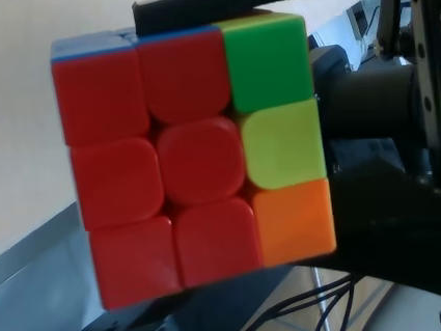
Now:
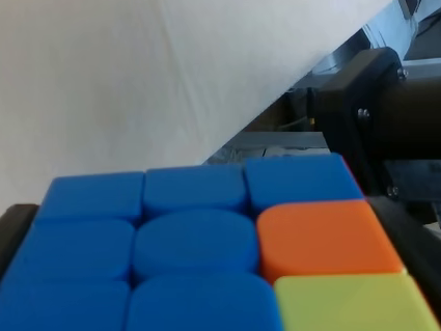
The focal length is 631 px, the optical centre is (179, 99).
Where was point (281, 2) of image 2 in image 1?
out of view
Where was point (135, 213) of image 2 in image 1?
moved
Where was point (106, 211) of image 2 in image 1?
moved
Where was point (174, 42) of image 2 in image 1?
hidden
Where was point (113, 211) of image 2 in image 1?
moved
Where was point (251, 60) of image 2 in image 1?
hidden
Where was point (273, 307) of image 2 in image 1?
on the gripper
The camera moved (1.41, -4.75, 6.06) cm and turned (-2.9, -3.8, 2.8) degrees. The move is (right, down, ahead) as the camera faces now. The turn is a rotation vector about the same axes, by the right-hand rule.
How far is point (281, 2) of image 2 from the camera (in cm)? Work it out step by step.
Same point in image 1: out of view, so can't triangulate
Depth: about 53.4 cm
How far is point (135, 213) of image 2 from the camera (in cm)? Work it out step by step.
Same point in image 1: it moved, so can't triangulate
Depth: about 10.0 cm
